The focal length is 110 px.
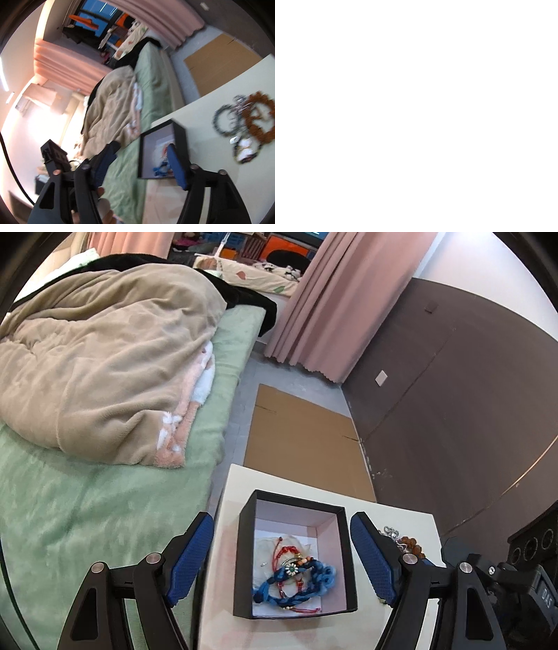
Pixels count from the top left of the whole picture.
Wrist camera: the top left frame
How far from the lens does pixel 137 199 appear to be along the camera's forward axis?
0.817ft

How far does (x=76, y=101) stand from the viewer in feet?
7.011

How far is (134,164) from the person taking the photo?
33.4 cm

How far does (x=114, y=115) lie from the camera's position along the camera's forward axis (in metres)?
0.499

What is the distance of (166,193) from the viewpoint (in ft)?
0.619

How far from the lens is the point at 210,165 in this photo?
147mm

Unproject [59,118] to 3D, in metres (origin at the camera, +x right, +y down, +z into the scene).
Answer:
(-1.671, 0.004, 1.764)

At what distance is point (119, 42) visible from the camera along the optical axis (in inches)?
59.68

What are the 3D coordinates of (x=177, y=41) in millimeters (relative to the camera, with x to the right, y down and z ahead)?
(523, -1044, 1079)

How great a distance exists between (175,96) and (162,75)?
0.571 ft

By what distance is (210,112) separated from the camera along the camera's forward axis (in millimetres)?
190

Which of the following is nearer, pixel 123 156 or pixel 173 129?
pixel 173 129

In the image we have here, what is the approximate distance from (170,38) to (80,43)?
2219 millimetres

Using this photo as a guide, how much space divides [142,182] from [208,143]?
212 millimetres

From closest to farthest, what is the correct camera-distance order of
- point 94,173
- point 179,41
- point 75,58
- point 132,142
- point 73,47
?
point 94,173
point 132,142
point 179,41
point 75,58
point 73,47

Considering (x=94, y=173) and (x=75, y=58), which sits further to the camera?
(x=75, y=58)

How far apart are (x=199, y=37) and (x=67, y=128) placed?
107.79 inches
